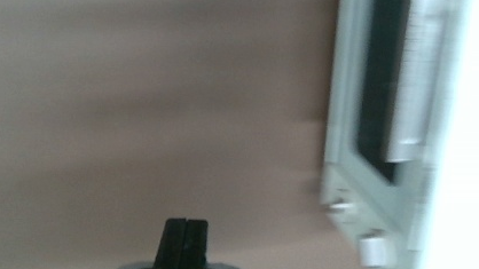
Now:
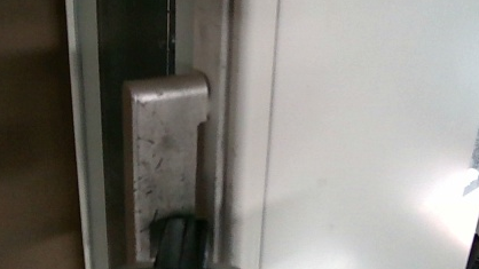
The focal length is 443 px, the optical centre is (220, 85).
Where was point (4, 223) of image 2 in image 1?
[282, 103]
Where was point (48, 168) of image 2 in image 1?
[311, 74]
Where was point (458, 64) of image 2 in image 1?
out of view
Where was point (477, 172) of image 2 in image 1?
out of view
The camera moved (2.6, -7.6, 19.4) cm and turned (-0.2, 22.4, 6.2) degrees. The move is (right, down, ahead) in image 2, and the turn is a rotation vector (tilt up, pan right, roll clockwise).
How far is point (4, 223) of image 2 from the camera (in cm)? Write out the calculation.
In image 1: (282, 103)
Lens distortion: small
Without the rotation = (282, 103) rotated by (0.2, -22.4, -6.2) degrees = (108, 104)
Shift in y = 104 - 223 = -119 px
Pixels from centre = 104 - 85 = 19 px
Depth = (focal length * move down - pixels from centre * move ahead) / shift = (443 * (-7.6) - 19 * 19.4) / (-119) = (-3366.8 - 368.6) / (-119) = -3735.4 / (-119) = 31.4 cm
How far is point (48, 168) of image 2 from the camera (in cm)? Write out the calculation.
In image 1: (311, 74)
Lens distortion: small
Without the rotation = (311, 74) rotated by (0.2, -22.4, -6.2) degrees = (134, 72)
Shift in y = 72 - 168 = -96 px
Pixels from centre = 72 - 85 = -13 px
Depth = (focal length * move down - pixels from centre * move ahead) / shift = (443 * (-7.6) - (-13) * 19.4) / (-96) = (-3366.8 - (-252.2)) / (-96) = -3114.6 / (-96) = 32.4 cm
